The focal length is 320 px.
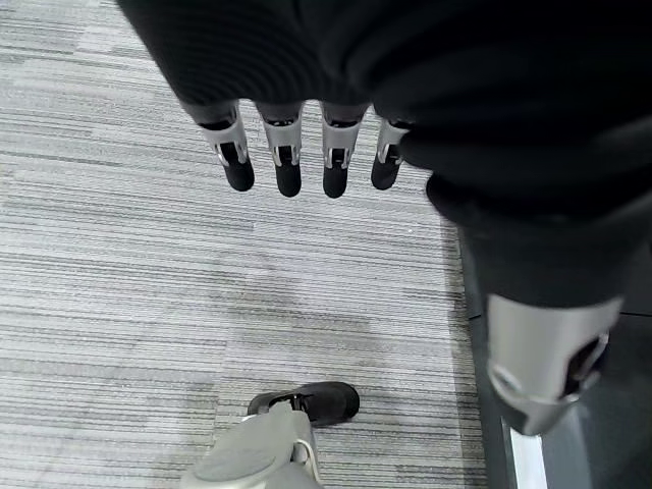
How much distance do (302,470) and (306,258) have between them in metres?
0.424

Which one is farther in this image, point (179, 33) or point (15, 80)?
point (15, 80)

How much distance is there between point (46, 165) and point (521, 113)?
868mm

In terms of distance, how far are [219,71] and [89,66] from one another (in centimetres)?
96.6

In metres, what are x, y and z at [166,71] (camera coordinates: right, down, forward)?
(-0.039, -0.045, 0.076)

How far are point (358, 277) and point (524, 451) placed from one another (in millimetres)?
375

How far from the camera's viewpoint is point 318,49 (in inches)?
2.49

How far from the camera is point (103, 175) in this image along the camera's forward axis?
25.65 inches

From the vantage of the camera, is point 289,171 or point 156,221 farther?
point 156,221

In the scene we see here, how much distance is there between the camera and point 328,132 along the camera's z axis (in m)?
0.140

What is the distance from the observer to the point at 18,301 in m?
0.551

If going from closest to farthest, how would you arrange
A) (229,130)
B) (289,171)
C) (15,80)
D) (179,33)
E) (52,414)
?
(179,33) < (229,130) < (289,171) < (52,414) < (15,80)

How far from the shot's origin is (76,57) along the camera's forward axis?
75.5 centimetres

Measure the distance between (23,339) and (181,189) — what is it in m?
0.371

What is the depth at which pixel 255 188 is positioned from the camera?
0.689 metres

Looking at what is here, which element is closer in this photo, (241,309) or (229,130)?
(229,130)

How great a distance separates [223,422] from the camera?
1.733 feet

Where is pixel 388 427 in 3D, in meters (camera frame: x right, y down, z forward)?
(0.097, 0.288, 0.558)

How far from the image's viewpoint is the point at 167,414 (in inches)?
20.60

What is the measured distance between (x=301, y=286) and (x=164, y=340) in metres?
0.257

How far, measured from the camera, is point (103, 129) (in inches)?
27.16

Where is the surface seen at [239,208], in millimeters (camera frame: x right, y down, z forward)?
(-194, -114, 666)

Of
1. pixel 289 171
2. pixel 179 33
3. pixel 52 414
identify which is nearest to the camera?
pixel 179 33
